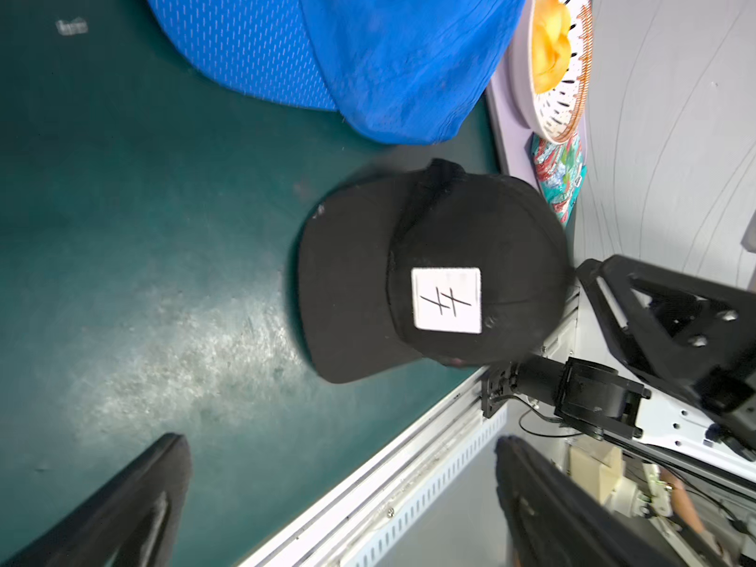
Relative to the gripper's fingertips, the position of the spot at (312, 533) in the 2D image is lower.
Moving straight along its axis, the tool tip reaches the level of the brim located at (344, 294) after 16 cm.
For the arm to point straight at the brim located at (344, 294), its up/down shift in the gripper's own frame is 4 cm down.
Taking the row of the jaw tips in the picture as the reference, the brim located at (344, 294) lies above it.
